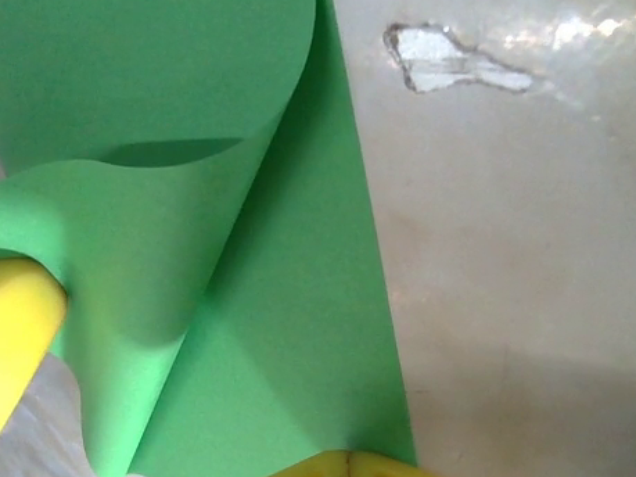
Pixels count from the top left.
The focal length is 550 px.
Prompt: Determine the distance from the small white chip at (x=456, y=60) to the sheet at (x=288, y=336).
Response: approx. 5.0 cm

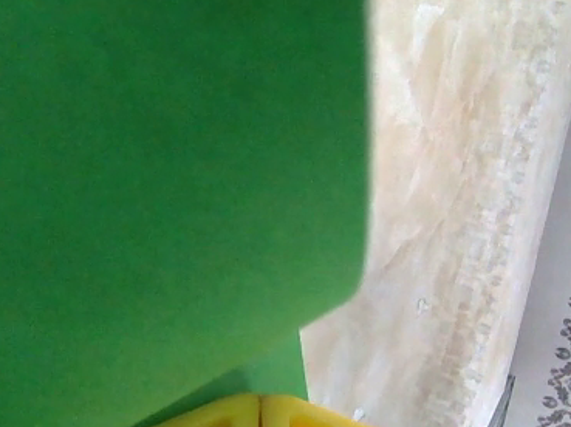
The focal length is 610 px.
Prompt: Determine the distance from the spot at pixel (x=160, y=65) to the green sheet at (x=79, y=102).
Response: approx. 1.2 cm

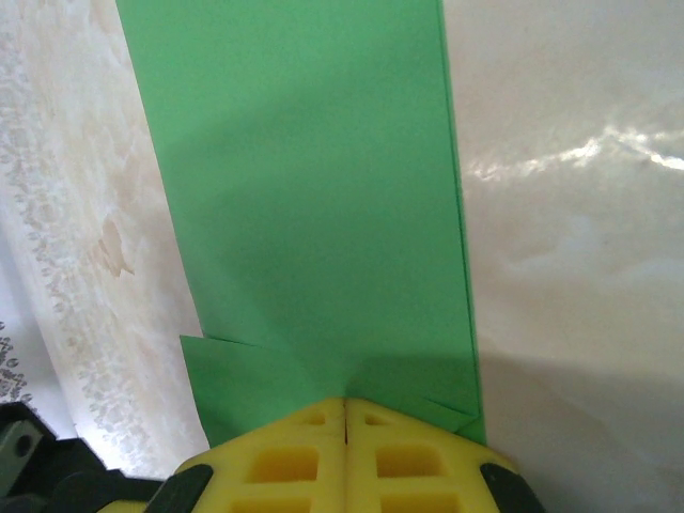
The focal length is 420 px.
Prompt: Determine the distance from the strip at (x=310, y=214) to the spot at pixel (x=242, y=253).
Response: approx. 3.2 cm

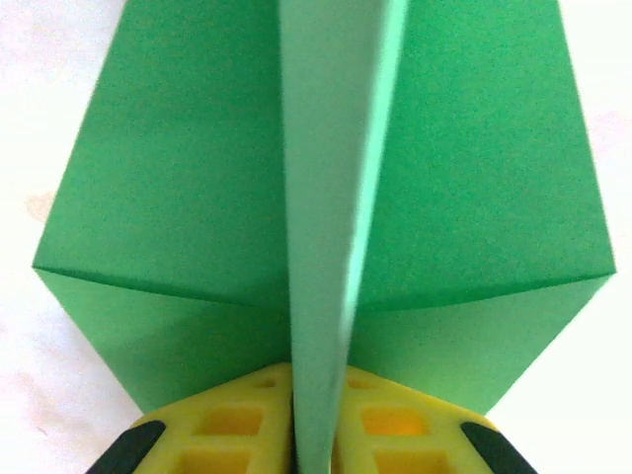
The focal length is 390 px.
Prompt: Determine the distance from the paper plane at (x=188, y=197) to the spot at pixel (x=177, y=180).
Response: approx. 0.3 cm

